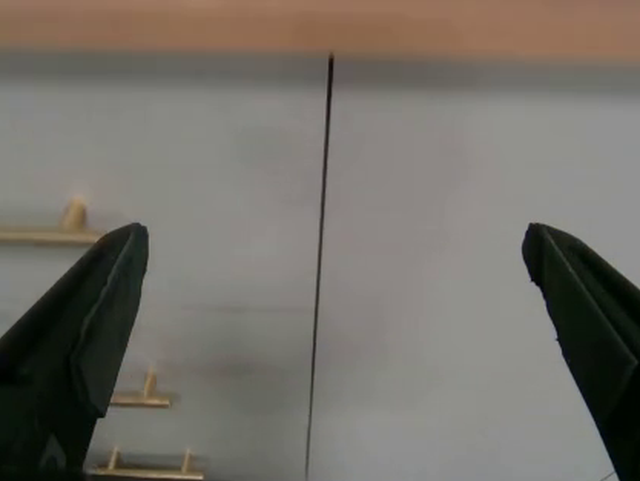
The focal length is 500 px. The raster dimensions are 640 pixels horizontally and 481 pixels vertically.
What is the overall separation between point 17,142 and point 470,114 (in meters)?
0.266

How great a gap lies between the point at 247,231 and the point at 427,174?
13.3 cm

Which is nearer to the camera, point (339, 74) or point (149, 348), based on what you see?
point (339, 74)

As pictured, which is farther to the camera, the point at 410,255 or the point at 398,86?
the point at 410,255

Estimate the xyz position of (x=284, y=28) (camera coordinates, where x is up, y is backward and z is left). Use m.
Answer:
(0.095, -0.225, 0.016)

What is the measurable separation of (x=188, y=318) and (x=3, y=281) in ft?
0.503

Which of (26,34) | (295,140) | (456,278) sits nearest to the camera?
(26,34)

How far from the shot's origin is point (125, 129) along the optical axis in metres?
0.286

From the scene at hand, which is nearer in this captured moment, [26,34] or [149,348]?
[26,34]

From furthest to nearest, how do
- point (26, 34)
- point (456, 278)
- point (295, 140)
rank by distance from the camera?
point (456, 278), point (295, 140), point (26, 34)

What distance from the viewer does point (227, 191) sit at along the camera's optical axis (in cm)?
33.2

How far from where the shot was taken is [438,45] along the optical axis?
0.228 meters

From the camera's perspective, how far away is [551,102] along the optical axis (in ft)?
0.970

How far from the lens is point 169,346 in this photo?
494 mm

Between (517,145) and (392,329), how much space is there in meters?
0.223

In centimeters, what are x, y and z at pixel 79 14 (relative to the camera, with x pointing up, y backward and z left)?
(9.9, -21.5, 10.5)

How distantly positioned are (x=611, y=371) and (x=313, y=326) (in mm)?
393

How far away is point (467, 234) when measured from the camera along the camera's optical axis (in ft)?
1.247

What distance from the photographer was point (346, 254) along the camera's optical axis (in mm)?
393

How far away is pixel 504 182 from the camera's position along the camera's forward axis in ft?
1.118

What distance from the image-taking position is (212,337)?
480 mm

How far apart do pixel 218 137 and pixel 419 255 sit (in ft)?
0.613

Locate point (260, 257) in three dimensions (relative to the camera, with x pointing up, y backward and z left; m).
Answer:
(-0.014, -0.391, 0.047)
